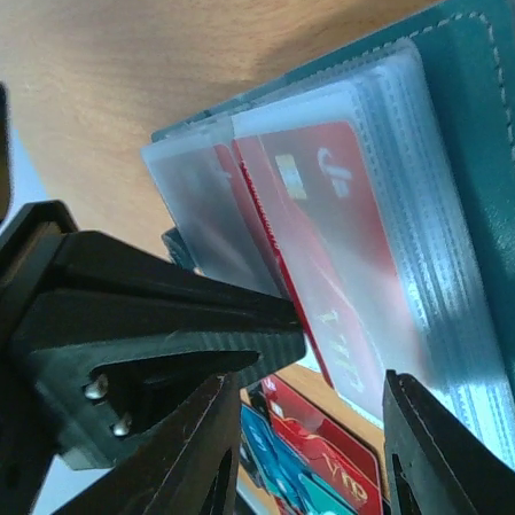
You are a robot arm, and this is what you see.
Q1. If the image were flipped top to bottom before planning, on which side, left or right, would the card holder located at (470, 41) appear?
A1. right

Q2. In a 1x2 grid whose cells are indexed by decreasing x, which cell contains the red credit card located at (346, 463), column 1 or column 0?
A2. column 0

Q3. Would cropping away the left half of this picture keep the part of the card holder located at (470, 41) in view?
A3. yes

